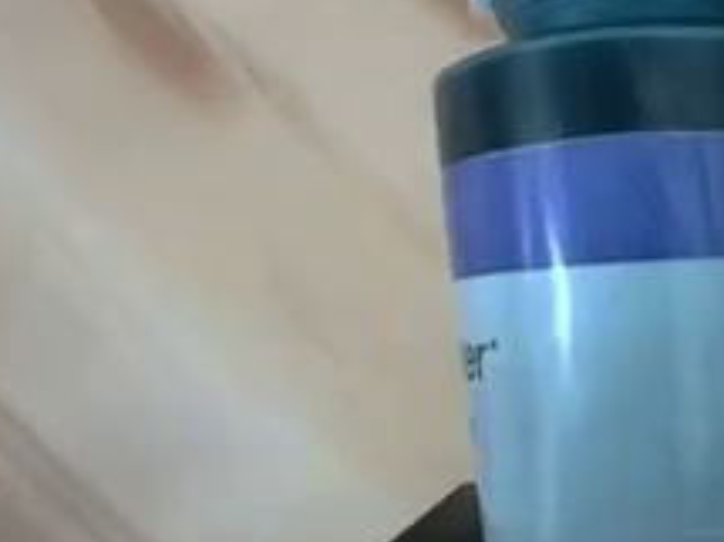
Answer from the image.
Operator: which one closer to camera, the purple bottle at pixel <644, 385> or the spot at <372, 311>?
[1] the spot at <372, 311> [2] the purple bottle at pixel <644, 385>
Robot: 2
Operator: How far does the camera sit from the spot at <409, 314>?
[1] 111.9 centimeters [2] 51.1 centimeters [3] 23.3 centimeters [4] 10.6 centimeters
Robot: 3
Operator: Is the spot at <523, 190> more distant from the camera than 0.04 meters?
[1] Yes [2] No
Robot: 1
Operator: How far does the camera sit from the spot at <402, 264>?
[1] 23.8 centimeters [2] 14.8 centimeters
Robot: 1
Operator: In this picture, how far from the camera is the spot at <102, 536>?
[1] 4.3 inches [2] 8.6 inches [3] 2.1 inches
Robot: 2
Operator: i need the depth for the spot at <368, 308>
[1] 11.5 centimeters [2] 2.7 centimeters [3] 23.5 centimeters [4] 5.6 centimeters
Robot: 3
